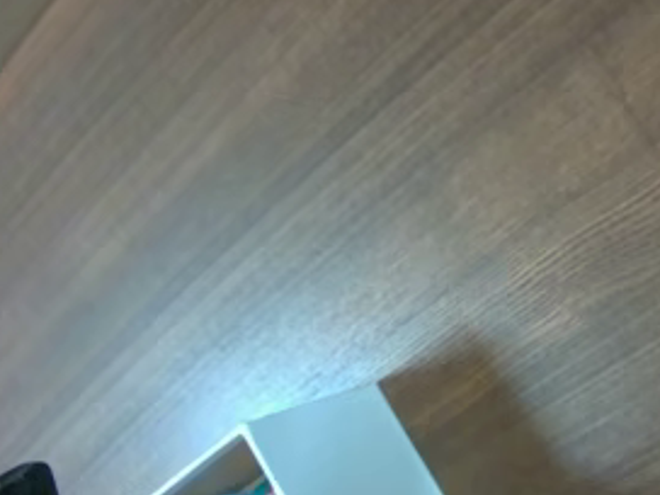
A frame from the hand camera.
camera to pixel column 309, row 350 distance pls
Give it in centimetres. 45 centimeters
camera to pixel column 81, row 289 distance pls
Give it in centimetres. 55 centimeters
camera to pixel column 467, row 374 distance pls
Give it in centimetres. 39 centimeters
camera to pixel column 387, row 23 distance pls
Give it in centimetres. 41 centimeters
camera to pixel column 302, row 44 distance pls
Give it in centimetres. 45 centimeters
camera to pixel column 23, row 255 distance pls
Give it in centimetres. 59 centimeters
